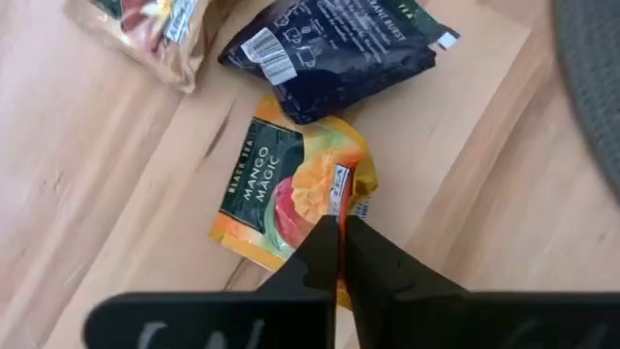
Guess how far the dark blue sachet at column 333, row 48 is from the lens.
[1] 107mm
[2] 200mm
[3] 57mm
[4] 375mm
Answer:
1
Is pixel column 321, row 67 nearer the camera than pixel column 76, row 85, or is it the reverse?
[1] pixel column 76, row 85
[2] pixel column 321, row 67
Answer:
2
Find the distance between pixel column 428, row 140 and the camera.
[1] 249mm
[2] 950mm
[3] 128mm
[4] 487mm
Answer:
3
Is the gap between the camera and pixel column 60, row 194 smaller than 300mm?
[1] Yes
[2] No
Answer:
1
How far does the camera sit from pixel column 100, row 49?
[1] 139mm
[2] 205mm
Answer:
1
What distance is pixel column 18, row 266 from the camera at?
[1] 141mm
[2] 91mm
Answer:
1
